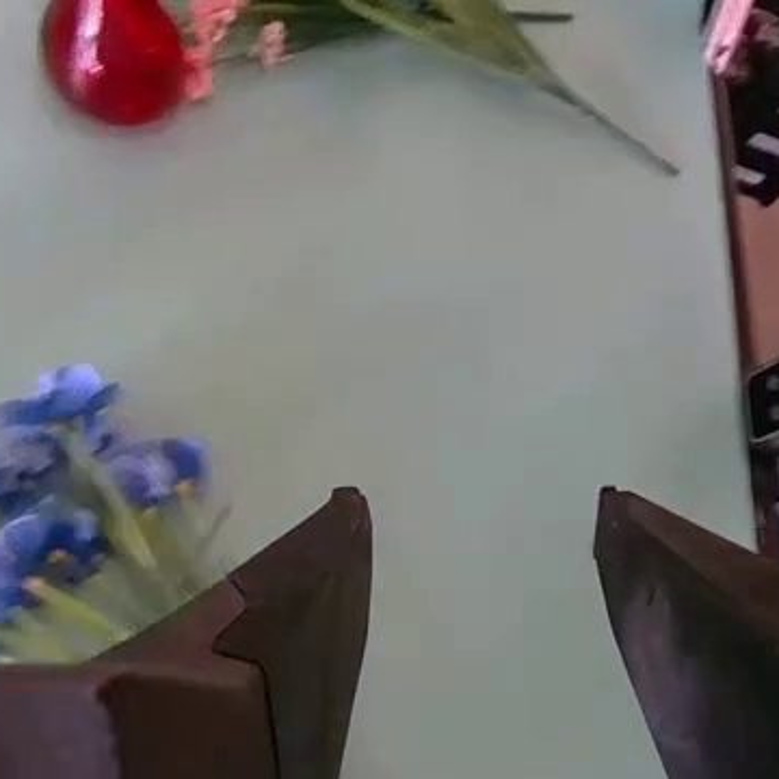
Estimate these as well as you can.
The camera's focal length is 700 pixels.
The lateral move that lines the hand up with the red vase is 15.7 centimeters left.
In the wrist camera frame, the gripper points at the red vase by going up.
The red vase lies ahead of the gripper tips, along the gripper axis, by 25.9 centimeters.
